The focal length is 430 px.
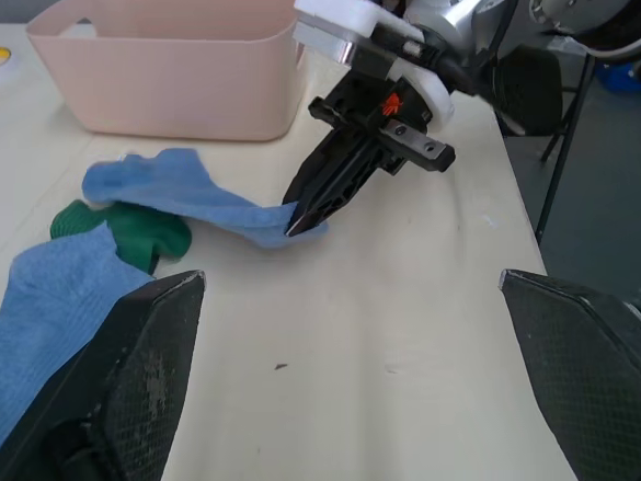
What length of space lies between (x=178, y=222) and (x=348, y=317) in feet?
0.467

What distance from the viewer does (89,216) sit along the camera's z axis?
1.014 ft

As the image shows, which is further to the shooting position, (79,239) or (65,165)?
(65,165)

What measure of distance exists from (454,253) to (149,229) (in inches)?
8.21

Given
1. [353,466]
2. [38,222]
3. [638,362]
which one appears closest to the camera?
[638,362]

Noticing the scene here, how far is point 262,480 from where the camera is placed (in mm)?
203

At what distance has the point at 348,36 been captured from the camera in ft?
0.634

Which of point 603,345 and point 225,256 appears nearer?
point 603,345

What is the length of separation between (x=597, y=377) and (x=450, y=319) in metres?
0.193

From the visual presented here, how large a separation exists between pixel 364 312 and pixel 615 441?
0.199m

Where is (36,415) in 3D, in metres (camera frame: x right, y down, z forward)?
(-0.038, 0.023, 0.056)

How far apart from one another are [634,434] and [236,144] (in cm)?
37.4

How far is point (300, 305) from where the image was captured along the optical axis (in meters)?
0.268

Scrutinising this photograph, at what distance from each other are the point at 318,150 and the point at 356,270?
81 millimetres

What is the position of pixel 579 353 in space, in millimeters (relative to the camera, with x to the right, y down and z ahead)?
(43, 19, 72)

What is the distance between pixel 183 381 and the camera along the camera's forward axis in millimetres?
83

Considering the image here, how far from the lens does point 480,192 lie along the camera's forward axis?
13.15 inches

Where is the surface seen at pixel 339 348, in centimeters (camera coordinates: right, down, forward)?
(1.1, 6.2, 24.8)

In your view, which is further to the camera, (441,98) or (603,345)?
(441,98)

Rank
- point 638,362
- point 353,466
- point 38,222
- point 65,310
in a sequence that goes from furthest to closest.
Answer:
point 38,222, point 65,310, point 353,466, point 638,362

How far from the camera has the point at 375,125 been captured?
0.791 ft

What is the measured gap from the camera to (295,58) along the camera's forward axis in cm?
37.9

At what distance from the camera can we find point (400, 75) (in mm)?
232
